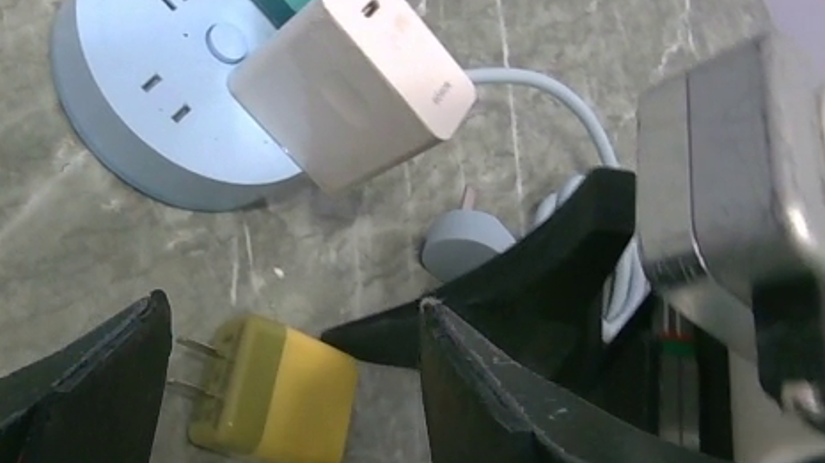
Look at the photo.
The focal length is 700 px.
If you push the round white power socket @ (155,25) sideways from its right side, as seen from the camera, does it move away from the gripper or toward the gripper?
Away from the gripper.
Suppose the grey plug @ (467,236) and the round white power socket switched positions. On which side of the grey plug @ (467,236) would the round white power socket then be, left or right?
Right.
Would the round white power socket have a bigger row number than the grey plug @ (467,236) in an image array where row 0 is the top?
No.
Compared with the grey plug @ (467,236), which side edge of the frame is the yellow plug @ (277,405) closer to, right or left?
Left.
